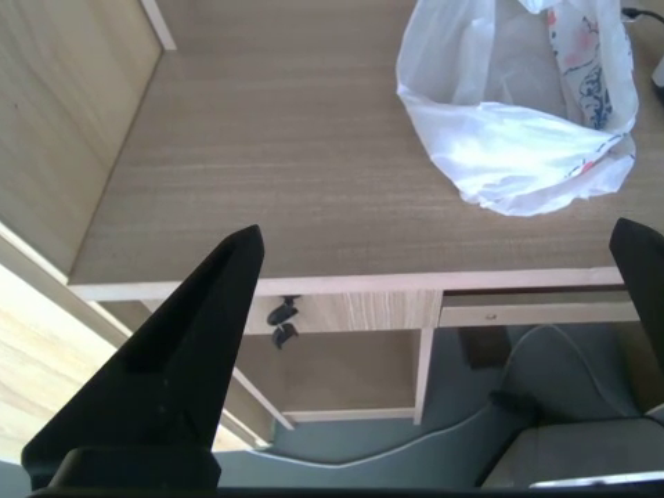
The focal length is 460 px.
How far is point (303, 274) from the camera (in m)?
0.383
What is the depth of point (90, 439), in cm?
6.9
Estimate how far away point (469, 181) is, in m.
0.393
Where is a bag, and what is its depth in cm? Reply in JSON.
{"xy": [518, 89], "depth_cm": 50.5}
